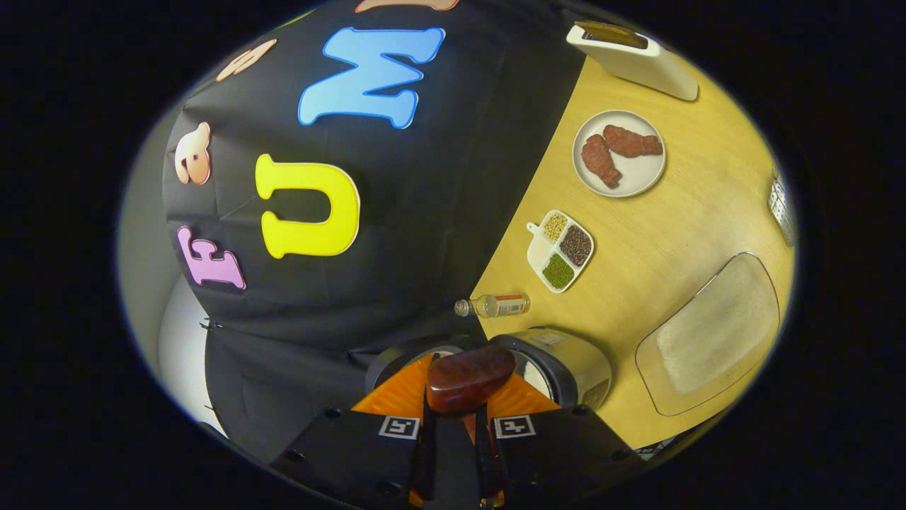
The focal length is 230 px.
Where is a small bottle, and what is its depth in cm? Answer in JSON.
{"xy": [493, 305], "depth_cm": 51.0}
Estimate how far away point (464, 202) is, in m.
0.618
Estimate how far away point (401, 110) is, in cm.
40.8
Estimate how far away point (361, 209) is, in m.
0.568
